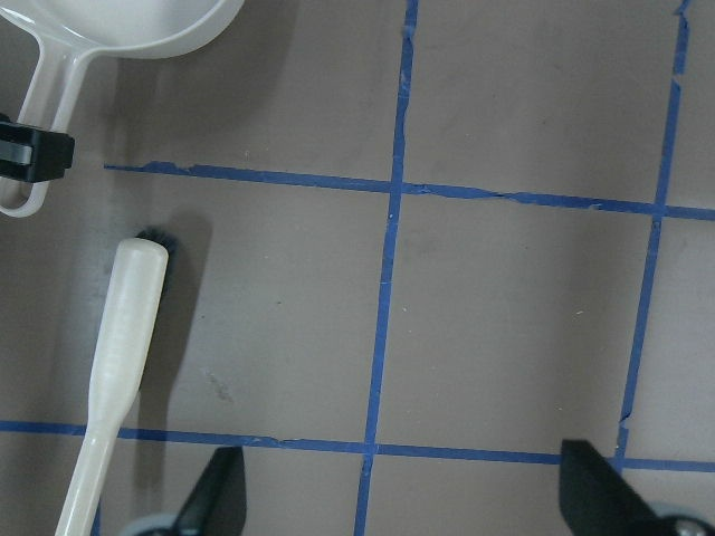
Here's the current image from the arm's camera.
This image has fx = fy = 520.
The depth of the point at 566,408 is 47.1 cm.
Looking through the camera, the point at 380,274 is about 44.9 cm away.
The depth of the point at 409,20 is 42.5 cm.
